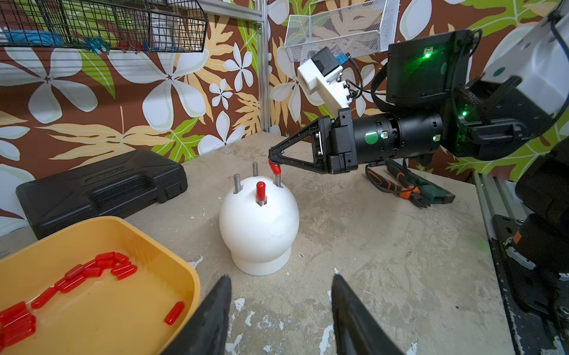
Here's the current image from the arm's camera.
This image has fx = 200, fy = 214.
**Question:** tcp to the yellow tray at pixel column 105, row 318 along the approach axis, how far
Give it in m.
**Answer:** About 0.076 meters

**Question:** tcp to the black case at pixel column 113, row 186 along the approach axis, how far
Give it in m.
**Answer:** About 0.264 meters

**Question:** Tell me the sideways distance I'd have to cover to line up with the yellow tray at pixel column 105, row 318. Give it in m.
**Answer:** 0.211 meters left

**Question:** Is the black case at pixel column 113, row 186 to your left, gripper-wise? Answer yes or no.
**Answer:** Yes

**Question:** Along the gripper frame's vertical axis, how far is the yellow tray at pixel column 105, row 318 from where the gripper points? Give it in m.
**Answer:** 0.163 meters down

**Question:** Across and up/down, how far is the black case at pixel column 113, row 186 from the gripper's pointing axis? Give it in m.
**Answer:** 0.319 meters left, 0.102 meters down

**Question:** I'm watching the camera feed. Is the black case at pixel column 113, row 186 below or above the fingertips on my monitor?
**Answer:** Above

